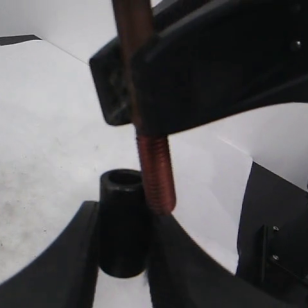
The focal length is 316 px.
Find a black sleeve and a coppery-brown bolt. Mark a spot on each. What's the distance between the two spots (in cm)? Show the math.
Black sleeve: at (123, 221), depth ~ 10.6 cm
Coppery-brown bolt: at (156, 174), depth ~ 9.5 cm
Offset in the image plane ~ 2.0 cm
Depth offset = 10.6 - 9.5 = 1.1 cm
Distance = sqrt(offset in the image plane**2 + depth offset**2) = sqrt(2.0**2 + 1.1**2) = 2.3 cm
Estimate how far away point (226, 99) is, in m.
0.082
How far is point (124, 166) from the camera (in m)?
0.496
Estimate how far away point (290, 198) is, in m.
0.614
